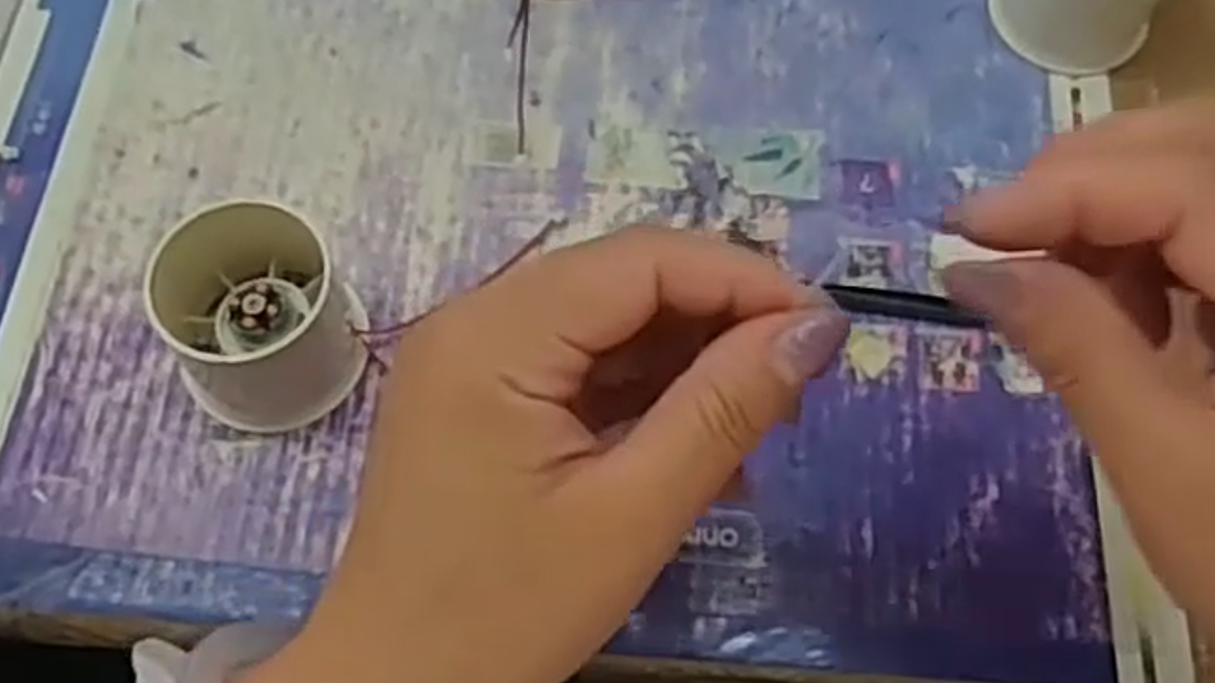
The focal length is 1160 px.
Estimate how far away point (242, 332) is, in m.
0.324
